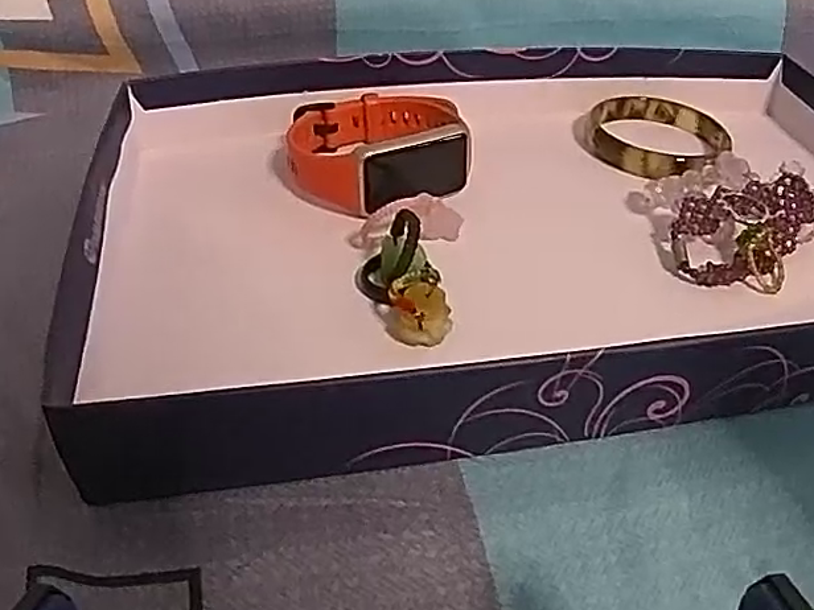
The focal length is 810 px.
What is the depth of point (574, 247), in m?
0.262
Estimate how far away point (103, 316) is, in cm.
23.2
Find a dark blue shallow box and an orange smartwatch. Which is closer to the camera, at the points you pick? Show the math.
Dark blue shallow box: pixel (218, 350), depth: about 22.0 cm
Orange smartwatch: pixel (366, 153), depth: about 25.4 cm
Compare the depths: 22.0 < 25.4
Answer: dark blue shallow box
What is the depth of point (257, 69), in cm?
30.5
